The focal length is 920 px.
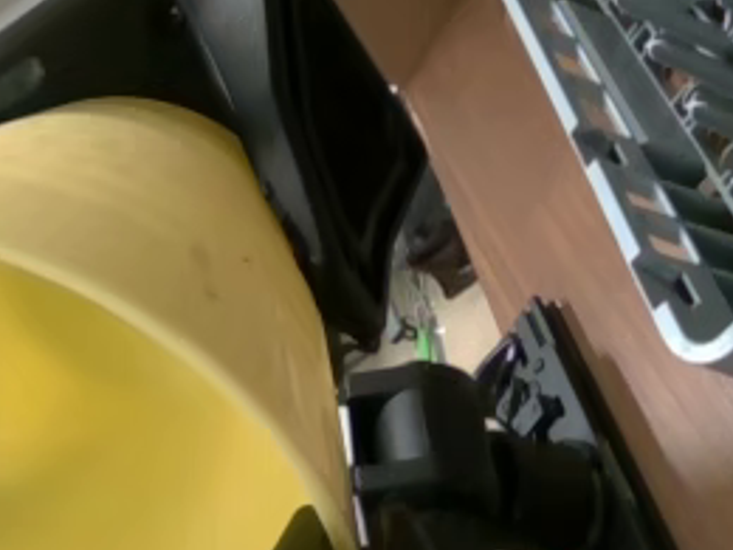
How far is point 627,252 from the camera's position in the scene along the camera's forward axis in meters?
0.405

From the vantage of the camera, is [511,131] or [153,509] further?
[511,131]

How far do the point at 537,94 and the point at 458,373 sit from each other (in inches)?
12.61

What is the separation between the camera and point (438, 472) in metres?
0.416

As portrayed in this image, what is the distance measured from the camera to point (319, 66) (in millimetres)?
161

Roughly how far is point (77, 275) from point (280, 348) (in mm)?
25

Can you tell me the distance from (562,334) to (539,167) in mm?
146

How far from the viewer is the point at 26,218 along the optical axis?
0.261 feet

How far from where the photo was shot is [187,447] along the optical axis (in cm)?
13.3

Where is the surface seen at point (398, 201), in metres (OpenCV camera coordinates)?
(0.006, -0.013, 0.166)

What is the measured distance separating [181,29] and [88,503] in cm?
8.4

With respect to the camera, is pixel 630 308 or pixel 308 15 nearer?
pixel 308 15

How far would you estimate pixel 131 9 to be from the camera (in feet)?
0.536

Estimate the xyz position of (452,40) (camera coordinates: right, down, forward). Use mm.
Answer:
(83, -226, 871)

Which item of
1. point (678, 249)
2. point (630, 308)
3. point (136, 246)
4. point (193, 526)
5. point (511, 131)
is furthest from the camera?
point (511, 131)

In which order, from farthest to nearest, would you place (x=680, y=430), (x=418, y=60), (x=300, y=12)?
(x=418, y=60)
(x=680, y=430)
(x=300, y=12)

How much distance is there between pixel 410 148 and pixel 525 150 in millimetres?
545

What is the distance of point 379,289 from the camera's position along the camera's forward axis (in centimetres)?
14.3

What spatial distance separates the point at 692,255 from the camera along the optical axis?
41.9cm

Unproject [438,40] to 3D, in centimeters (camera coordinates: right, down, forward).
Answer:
(7.1, -23.3, 89.7)

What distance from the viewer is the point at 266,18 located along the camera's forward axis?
14.1 centimetres

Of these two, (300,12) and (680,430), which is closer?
(300,12)
